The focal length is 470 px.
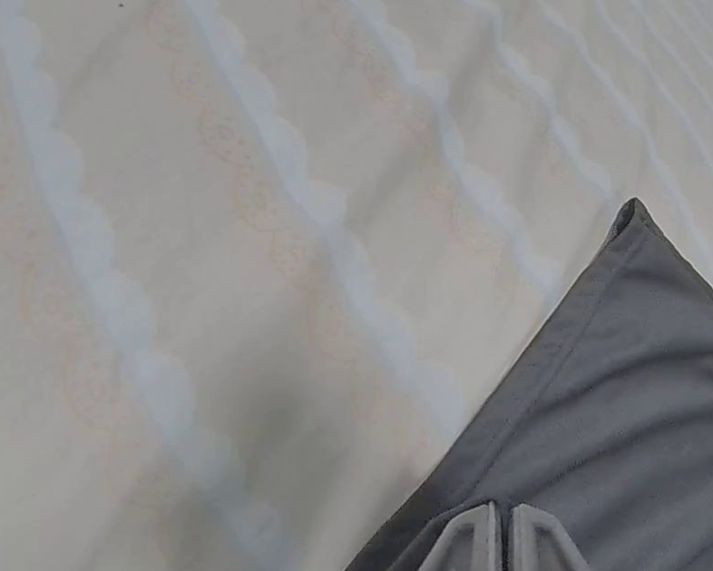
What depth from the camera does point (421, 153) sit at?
0.675 ft

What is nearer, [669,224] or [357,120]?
[357,120]

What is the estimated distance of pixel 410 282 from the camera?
18.6cm

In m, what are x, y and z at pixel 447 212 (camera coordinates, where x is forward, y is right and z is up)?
(0.201, 0.039, 0.032)

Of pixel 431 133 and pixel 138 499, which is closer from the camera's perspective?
pixel 138 499

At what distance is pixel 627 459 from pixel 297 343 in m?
0.157

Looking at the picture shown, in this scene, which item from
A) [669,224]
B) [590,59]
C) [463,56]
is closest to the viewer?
[463,56]

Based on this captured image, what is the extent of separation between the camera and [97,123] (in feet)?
0.535

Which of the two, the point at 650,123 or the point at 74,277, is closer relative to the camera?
the point at 74,277

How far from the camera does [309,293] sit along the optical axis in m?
0.171

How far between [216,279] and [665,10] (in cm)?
50.1

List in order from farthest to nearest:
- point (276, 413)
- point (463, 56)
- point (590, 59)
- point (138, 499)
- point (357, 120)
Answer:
point (590, 59) > point (463, 56) > point (357, 120) > point (276, 413) > point (138, 499)

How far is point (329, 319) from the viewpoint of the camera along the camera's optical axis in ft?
0.560

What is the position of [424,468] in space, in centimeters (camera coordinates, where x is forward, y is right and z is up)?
(16.4, 2.2, -6.6)

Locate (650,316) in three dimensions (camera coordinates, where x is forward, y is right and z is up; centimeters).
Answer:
(21.3, 15.1, -1.7)

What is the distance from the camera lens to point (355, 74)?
0.676 ft

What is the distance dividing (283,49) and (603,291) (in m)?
0.189

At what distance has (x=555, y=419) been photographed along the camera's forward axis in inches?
7.09

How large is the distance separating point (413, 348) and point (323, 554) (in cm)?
7.9

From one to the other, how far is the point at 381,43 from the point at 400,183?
79 millimetres

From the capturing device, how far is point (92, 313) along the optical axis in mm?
146

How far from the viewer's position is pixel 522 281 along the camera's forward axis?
0.204 metres

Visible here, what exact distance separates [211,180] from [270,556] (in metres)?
0.126
